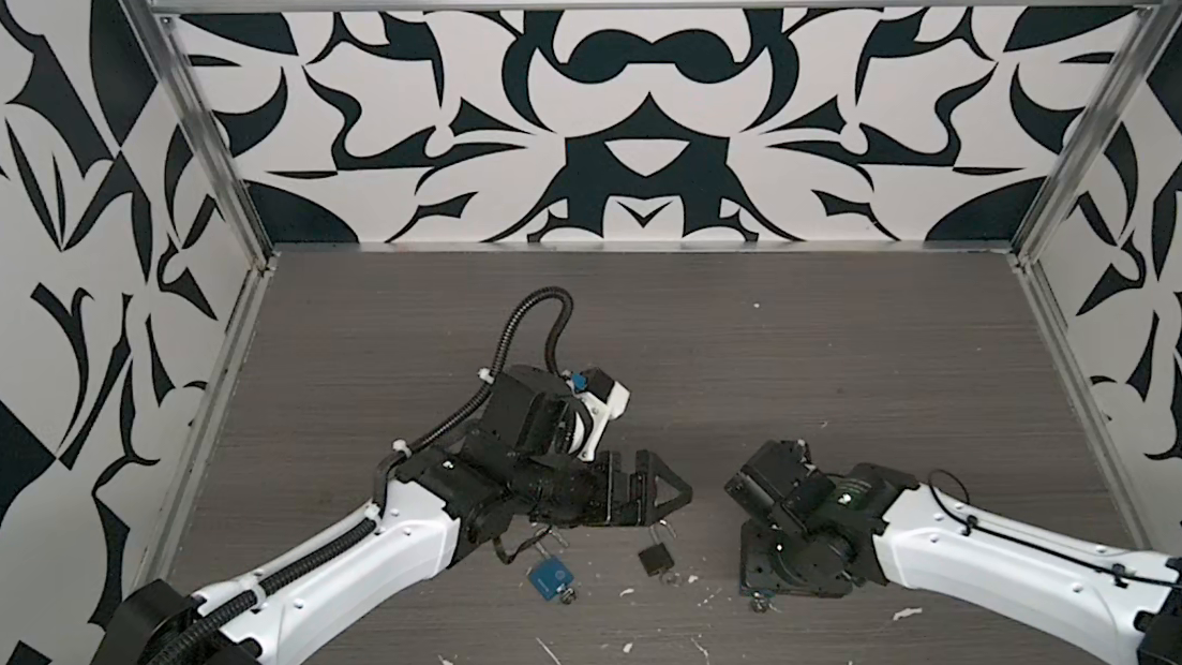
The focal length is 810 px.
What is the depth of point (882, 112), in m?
1.122
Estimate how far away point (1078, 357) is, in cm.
118.3
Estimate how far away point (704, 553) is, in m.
0.932
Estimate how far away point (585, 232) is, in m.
1.269
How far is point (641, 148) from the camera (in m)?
1.166
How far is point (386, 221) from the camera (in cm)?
125.0
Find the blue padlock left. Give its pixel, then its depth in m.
(550, 577), 0.903 m
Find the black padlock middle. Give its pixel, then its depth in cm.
(656, 558), 92.6 cm
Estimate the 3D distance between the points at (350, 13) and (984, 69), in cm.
81.2
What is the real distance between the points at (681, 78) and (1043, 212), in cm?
59.5
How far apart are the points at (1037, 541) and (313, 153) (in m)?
1.021
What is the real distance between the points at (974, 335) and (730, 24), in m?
0.565
